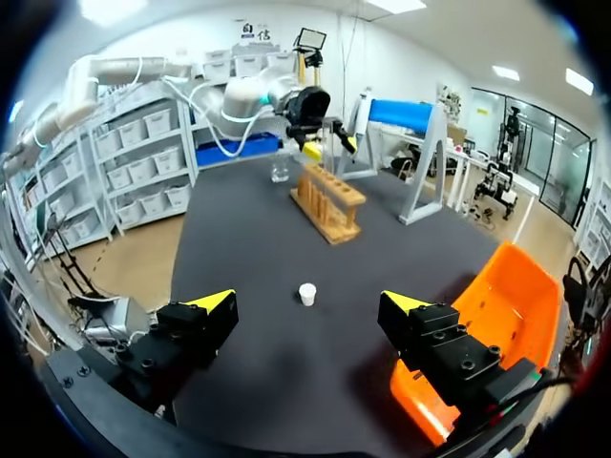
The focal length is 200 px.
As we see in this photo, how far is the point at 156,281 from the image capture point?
3.861 feet

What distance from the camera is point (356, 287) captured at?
28.4cm

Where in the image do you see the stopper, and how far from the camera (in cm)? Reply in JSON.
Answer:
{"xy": [306, 292], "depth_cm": 25.0}

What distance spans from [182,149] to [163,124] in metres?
0.370

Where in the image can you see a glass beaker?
(279, 171)

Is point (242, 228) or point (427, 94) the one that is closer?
point (242, 228)

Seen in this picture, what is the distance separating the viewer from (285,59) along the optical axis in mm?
1503

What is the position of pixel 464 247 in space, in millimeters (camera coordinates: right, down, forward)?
(331, 53, 334)

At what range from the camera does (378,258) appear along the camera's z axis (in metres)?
0.334

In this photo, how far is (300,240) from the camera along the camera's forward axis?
0.385 metres

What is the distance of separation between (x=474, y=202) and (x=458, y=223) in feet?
8.724

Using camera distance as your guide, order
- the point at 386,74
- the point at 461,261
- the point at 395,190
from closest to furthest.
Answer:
the point at 461,261 < the point at 395,190 < the point at 386,74

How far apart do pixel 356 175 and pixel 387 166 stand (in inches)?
94.77

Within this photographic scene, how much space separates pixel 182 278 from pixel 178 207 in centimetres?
201.5

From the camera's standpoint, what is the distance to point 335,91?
2352 millimetres

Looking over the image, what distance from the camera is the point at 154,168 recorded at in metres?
1.607

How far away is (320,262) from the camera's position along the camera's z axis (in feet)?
1.089

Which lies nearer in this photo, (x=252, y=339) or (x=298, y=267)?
(x=252, y=339)

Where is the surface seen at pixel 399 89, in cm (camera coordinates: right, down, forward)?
(154.5, -229.7, 264.3)
